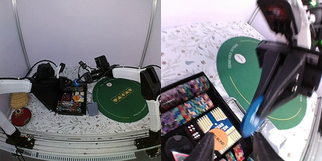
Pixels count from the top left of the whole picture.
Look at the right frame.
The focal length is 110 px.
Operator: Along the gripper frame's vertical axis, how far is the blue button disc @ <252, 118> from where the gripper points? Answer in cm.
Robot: Up by 0.5 centimetres.
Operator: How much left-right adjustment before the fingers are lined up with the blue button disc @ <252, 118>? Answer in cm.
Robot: Right by 1.8 centimetres.
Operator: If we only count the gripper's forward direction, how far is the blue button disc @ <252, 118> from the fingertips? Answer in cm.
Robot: Roughly 2.0 centimetres.
